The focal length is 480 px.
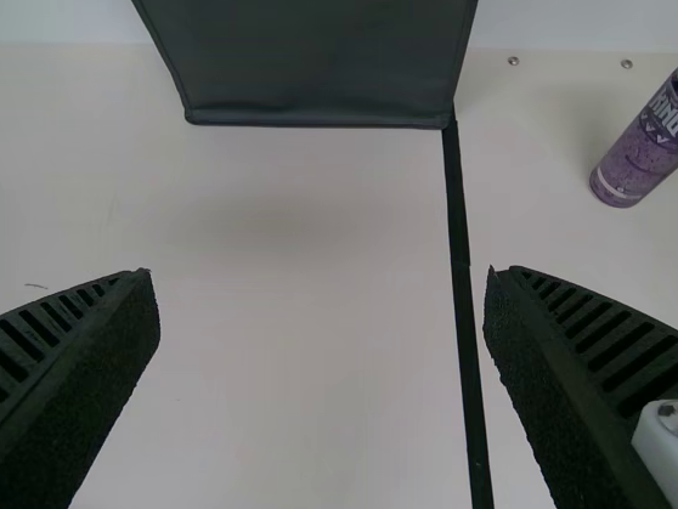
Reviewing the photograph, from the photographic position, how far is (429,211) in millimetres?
493

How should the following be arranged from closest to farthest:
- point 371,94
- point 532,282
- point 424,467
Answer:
1. point 532,282
2. point 424,467
3. point 371,94

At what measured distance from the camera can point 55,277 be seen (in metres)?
0.473

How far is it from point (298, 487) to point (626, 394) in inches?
14.57

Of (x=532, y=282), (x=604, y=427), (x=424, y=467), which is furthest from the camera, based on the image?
(x=424, y=467)

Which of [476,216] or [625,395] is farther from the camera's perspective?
[476,216]

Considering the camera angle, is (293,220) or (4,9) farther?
(4,9)

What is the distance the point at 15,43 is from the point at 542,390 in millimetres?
743

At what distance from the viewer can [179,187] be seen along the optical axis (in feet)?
1.680

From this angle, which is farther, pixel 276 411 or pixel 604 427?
pixel 276 411

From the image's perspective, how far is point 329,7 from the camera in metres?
0.410

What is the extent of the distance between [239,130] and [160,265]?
17.6 cm

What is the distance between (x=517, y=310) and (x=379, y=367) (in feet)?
1.138

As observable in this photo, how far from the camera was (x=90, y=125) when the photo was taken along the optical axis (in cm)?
54.8

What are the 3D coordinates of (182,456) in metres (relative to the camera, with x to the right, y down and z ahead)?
(-0.130, 0.168, 0.402)

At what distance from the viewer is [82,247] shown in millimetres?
485

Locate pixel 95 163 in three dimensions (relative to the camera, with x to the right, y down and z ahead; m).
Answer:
(-0.266, -0.100, 0.527)

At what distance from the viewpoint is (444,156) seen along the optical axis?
0.521 meters

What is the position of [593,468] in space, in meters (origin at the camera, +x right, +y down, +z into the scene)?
(0.035, 0.029, 0.064)

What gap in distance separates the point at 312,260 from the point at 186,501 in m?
0.233

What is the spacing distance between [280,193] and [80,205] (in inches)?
8.21

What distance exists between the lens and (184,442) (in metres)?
0.407

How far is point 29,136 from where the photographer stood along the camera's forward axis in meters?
0.544
